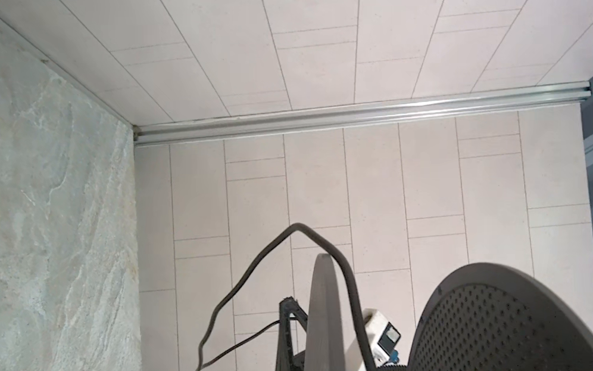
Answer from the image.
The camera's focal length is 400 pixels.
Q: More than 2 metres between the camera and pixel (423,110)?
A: No.
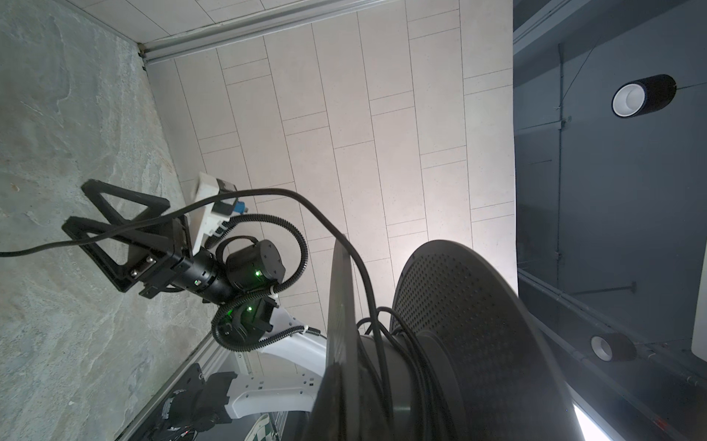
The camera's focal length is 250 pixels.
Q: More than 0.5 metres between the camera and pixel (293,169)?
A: Yes.
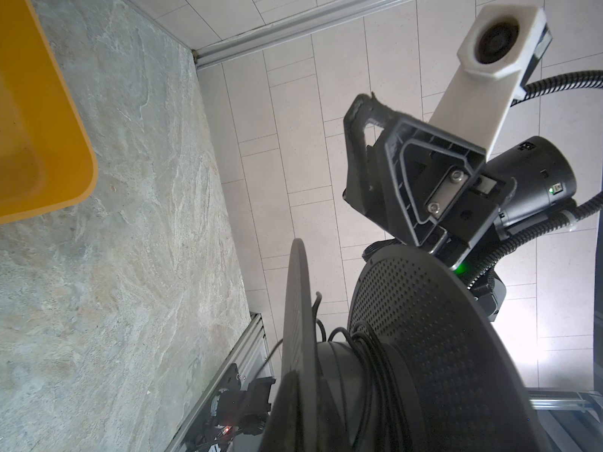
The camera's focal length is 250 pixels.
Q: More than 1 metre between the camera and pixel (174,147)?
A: No.
